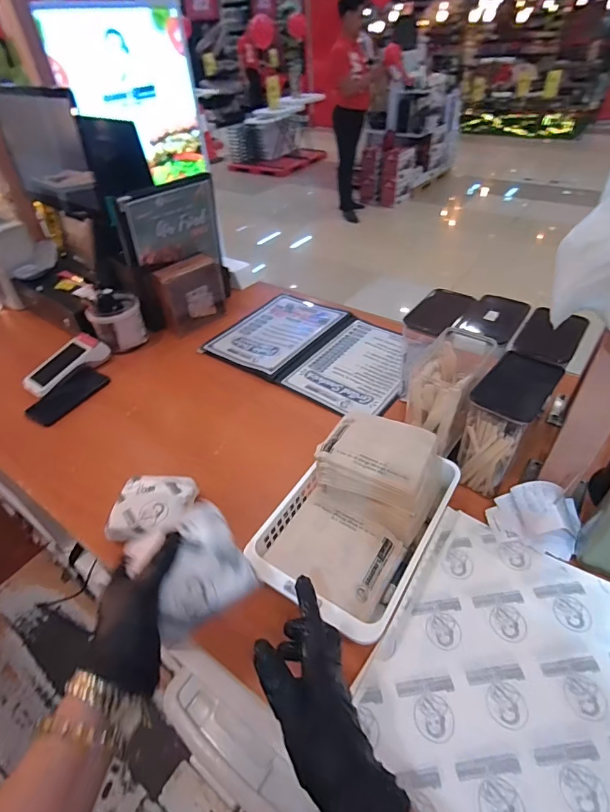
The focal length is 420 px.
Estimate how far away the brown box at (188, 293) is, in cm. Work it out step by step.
Edge pixels: (159, 305), (223, 281)
Real size across the view ≈ 17.0 cm
Apparent size = √((223 - 159)² + (305 - 281)²) = 68 px
Depth = focal length × real size / apparent size = 420 × 17.0 / 68 = 105.0 cm
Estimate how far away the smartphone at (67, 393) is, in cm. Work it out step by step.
Edge pixels: (32, 422), (99, 372)
Real size across the view ≈ 17.6 cm
Apparent size = √((99 - 32)² + (422 - 372)²) = 84 px
Depth = focal length × real size / apparent size = 420 × 17.6 / 84 = 88.0 cm
